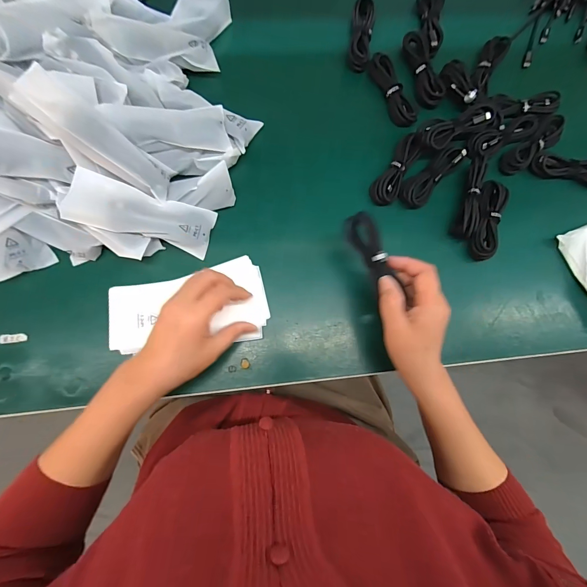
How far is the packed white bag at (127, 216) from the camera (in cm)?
35.9
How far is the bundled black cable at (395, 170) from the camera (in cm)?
41.6
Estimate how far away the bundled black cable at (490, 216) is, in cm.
40.5
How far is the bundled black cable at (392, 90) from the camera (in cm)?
43.6
